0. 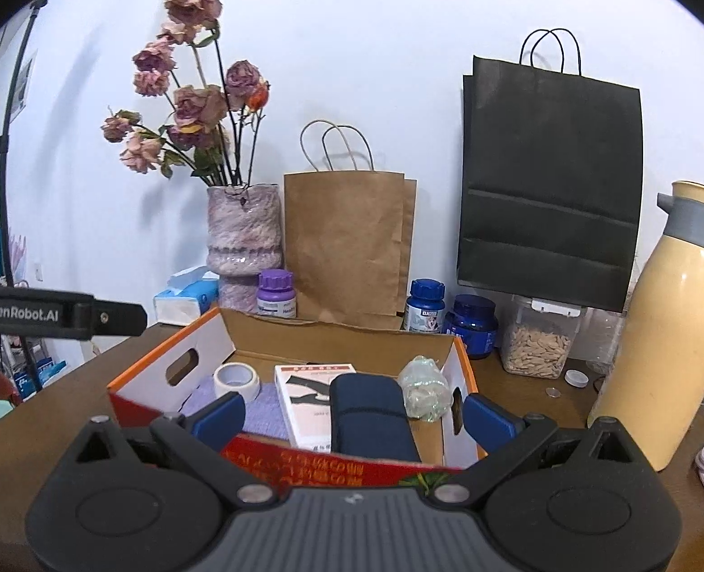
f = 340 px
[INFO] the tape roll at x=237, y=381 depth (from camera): 359 millimeters
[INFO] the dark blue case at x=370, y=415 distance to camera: 270 millimeters
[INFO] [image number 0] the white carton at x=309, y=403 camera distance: 318 millimeters
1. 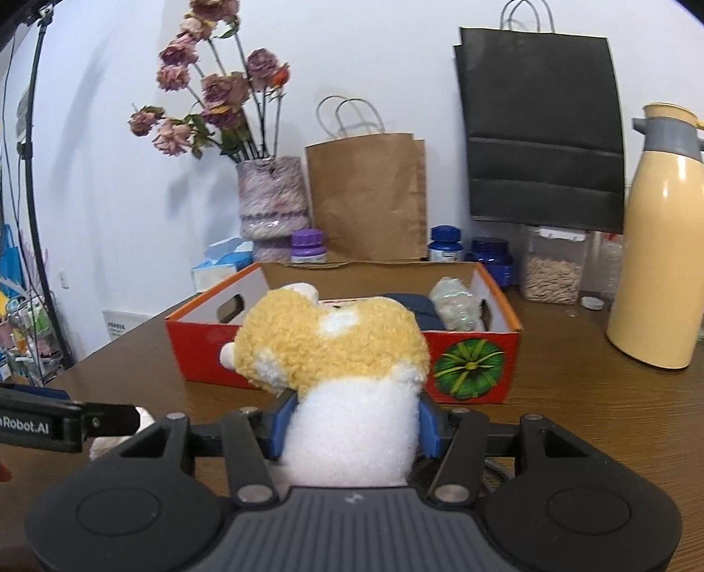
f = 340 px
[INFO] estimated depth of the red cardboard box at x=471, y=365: 249 millimeters
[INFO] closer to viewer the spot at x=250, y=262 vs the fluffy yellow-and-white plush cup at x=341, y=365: the fluffy yellow-and-white plush cup at x=341, y=365
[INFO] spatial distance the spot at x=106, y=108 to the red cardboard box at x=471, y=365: 1243 millimeters
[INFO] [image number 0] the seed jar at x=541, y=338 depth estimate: 420 millimeters
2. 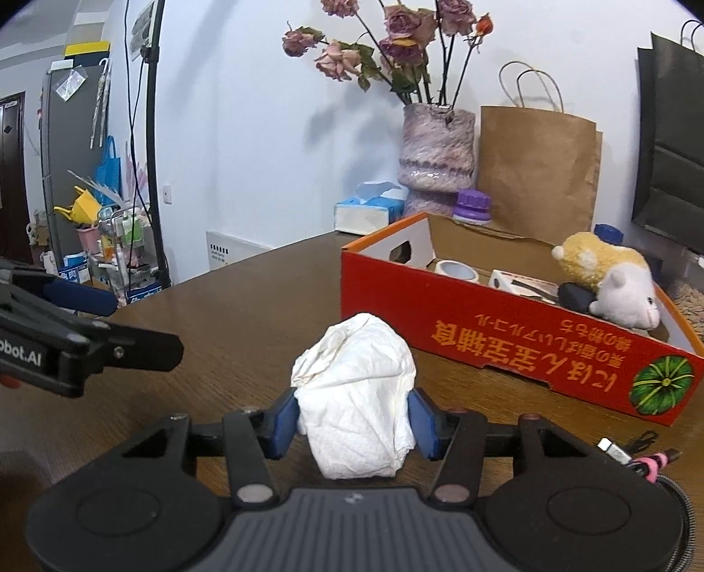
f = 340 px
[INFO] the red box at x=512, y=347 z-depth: 226 millimeters
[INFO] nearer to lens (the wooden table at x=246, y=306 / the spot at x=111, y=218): the wooden table at x=246, y=306
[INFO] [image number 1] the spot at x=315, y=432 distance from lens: 102 millimeters
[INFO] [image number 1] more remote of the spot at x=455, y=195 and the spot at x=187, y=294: the spot at x=187, y=294
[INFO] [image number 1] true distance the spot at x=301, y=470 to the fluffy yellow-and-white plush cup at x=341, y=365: 44 millimeters
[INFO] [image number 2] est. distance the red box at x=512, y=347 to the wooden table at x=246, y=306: 252 millimeters
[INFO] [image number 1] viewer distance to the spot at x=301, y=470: 91 millimeters
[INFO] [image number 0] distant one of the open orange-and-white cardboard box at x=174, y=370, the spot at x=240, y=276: the spot at x=240, y=276
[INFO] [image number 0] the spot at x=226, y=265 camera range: 516 millimeters
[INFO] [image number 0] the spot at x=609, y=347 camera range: 467 millimeters
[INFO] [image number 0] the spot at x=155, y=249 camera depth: 733 millimeters
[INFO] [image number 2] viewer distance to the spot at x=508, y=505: 46 millimeters
